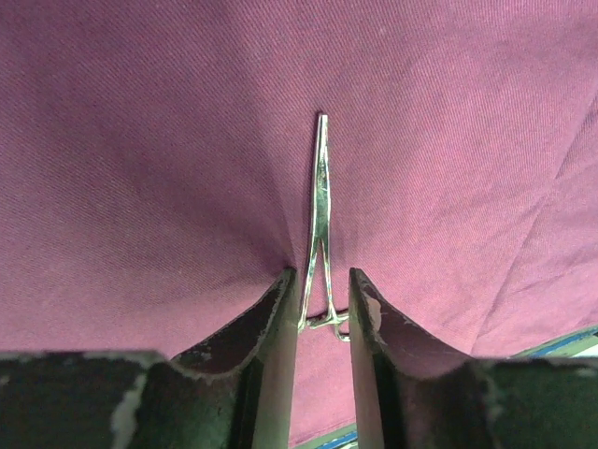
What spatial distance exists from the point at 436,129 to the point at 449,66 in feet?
0.07

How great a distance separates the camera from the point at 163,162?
10.0cm

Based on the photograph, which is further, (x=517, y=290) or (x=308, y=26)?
(x=517, y=290)

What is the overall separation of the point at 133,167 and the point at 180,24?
36 mm

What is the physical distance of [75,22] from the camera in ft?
0.25

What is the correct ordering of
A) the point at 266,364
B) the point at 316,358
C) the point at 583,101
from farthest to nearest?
the point at 316,358 > the point at 583,101 > the point at 266,364

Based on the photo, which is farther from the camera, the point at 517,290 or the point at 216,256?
the point at 517,290

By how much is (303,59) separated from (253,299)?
0.296 ft

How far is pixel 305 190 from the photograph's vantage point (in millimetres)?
121

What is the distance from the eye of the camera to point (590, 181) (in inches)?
6.63

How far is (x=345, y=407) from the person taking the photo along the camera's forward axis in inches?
10.41

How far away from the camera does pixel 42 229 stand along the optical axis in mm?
103

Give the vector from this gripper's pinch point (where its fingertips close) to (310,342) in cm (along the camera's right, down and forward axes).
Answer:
(-0.3, 3.6, 3.9)

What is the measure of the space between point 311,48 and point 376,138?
35 millimetres

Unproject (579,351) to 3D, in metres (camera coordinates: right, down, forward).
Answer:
(0.285, 0.129, 0.387)

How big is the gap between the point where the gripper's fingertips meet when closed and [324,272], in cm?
0.4

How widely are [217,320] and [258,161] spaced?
0.07 m

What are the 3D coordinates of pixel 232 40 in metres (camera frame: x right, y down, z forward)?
(-0.014, -0.038, 0.085)

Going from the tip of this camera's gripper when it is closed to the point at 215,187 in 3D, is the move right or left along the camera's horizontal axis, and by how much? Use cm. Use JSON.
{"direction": "left", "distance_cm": 3.1}

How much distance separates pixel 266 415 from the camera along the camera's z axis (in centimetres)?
7.9

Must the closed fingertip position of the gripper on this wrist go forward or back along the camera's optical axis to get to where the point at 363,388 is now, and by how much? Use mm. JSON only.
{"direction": "back", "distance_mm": 47}

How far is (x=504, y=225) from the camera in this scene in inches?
6.69

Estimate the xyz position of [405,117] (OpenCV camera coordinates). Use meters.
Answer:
(0.030, -0.030, 0.113)

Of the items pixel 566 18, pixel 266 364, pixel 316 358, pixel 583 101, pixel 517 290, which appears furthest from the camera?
pixel 517 290

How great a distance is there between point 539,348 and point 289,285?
1.046 feet

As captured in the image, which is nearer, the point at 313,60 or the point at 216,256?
the point at 313,60

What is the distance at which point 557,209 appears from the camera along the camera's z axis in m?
0.17
